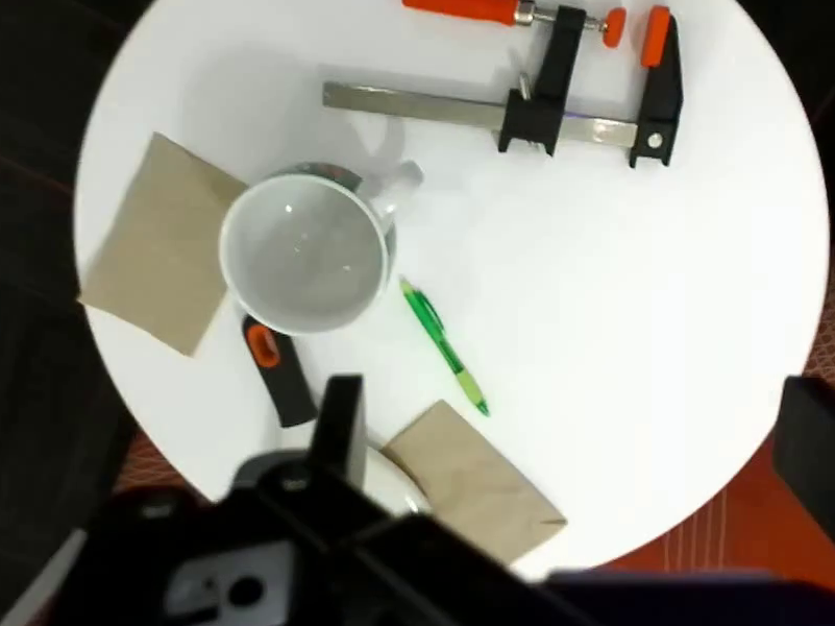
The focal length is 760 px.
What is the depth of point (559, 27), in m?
0.516
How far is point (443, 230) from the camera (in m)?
0.602
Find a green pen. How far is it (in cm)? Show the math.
Position in the image: (443, 344)
Edge pixels: (404, 278), (488, 414)
Size in the image = √((488 − 404)² + (414 − 278)²) = 160 px
True size ≈ 14.1 cm
Depth = focal length × true size ÷ size in the image = 760 × 14.1 ÷ 160 = 67.0 cm
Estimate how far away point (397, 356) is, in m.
0.650
